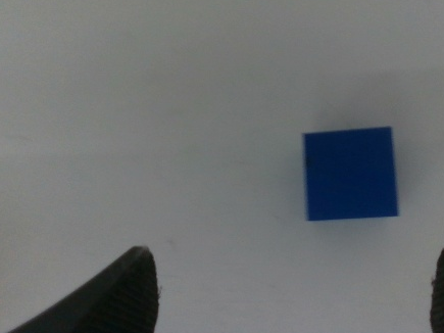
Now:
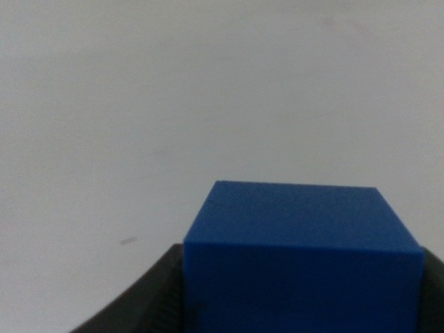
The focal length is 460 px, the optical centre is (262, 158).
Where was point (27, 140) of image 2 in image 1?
[64, 220]
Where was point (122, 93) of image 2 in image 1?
[147, 185]
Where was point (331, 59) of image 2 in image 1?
hidden
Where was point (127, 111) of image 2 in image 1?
[148, 201]
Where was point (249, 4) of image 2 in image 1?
[262, 115]
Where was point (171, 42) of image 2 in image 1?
[193, 144]
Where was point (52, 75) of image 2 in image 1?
[93, 166]
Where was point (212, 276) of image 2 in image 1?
moved
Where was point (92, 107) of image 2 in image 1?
[120, 195]
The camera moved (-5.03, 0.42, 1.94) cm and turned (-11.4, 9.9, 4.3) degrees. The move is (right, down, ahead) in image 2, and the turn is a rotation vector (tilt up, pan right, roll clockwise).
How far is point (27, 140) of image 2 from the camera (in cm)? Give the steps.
Same point in image 1: (64, 220)
Lens distortion: small
Corrected for the turn = (64, 220) rotated by (11.4, -9.9, -4.3) degrees = (-34, 149)
Disparity in x = -34 − 27 = -61 px
Pixels from centre = -34 − 262 = -296 px
Depth = (focal length × move right − pixels from centre × move ahead) / disparity = (460 × (-5.03) − (-296) × 1.94) / (-61) = (-2313.8 − (-574.24)) / (-61) = -1739.56 / (-61) = 28.5 cm
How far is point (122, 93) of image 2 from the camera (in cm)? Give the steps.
Same point in image 1: (147, 185)
Lens distortion: small
Corrected for the turn = (147, 185) rotated by (11.4, -9.9, -4.3) degrees = (56, 104)
Disparity in x = 56 − 122 = -66 px
Pixels from centre = 56 − 262 = -206 px
Depth = (focal length × move right − pixels from centre × move ahead) / disparity = (460 × (-5.03) − (-206) × 1.94) / (-66) = (-2313.8 − (-399.64)) / (-66) = -1914.16 / (-66) = 29.0 cm
